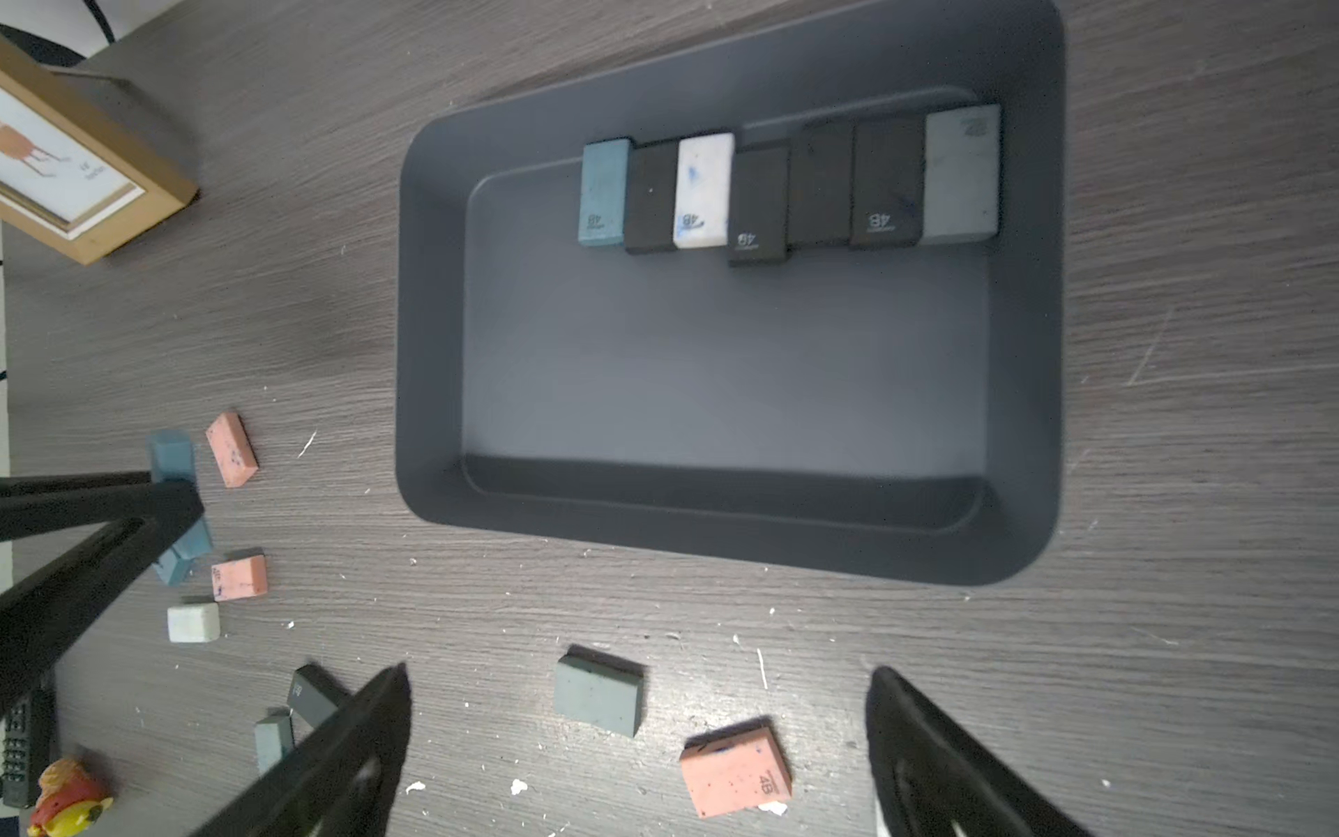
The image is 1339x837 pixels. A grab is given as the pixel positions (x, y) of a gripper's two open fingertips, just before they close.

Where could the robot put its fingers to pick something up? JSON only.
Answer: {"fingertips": [[597, 740], [605, 642]]}

